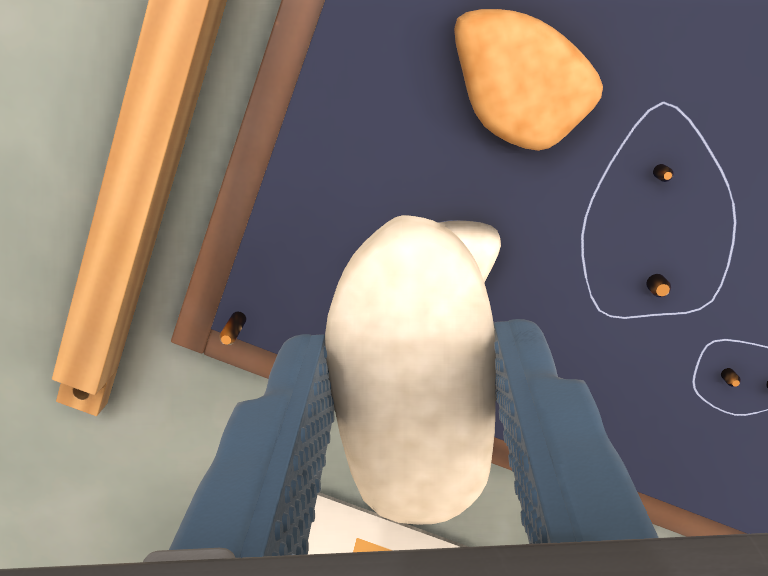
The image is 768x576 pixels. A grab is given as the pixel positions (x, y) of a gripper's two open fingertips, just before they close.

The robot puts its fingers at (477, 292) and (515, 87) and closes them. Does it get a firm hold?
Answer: No

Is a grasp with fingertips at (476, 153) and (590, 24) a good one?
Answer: Yes

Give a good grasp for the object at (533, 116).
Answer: [[450, 141], [581, 1]]

